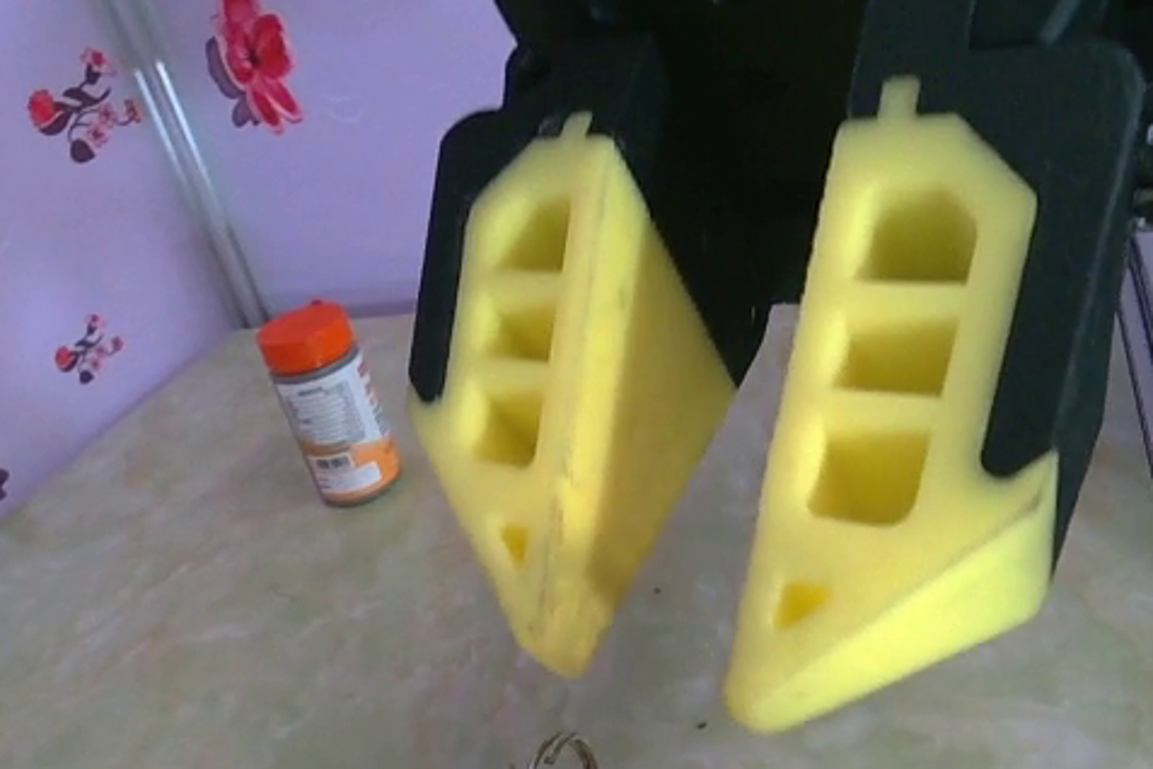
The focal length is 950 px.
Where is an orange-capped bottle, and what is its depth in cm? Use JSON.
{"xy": [310, 347], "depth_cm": 51.1}
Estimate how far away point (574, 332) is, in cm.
11.4
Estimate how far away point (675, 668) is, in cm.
38.8
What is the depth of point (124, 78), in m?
0.807
